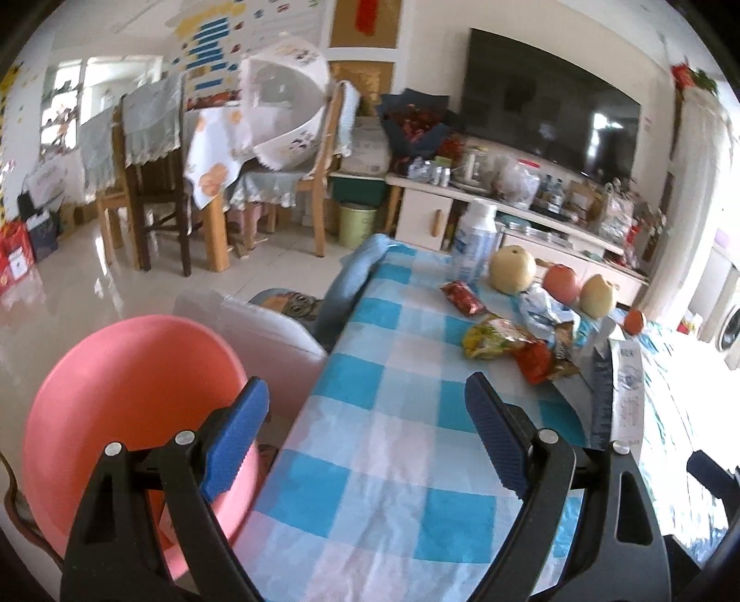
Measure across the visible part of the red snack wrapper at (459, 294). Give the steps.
Physical size ≈ 5.7 cm
Edge pixels: (449, 282), (477, 314)
Apparent size = √((477 - 449)² + (314 - 282)²) = 43 px
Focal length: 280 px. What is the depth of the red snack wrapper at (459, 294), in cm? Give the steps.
Depth = focal length × physical size / apparent size = 280 × 5.7 / 43 = 37.1 cm
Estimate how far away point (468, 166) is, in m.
1.204
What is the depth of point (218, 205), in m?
1.083
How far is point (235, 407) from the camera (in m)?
0.085
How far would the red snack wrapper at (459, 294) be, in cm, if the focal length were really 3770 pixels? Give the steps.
Depth = focal length × physical size / apparent size = 3770 × 5.7 / 43 = 499.7 cm
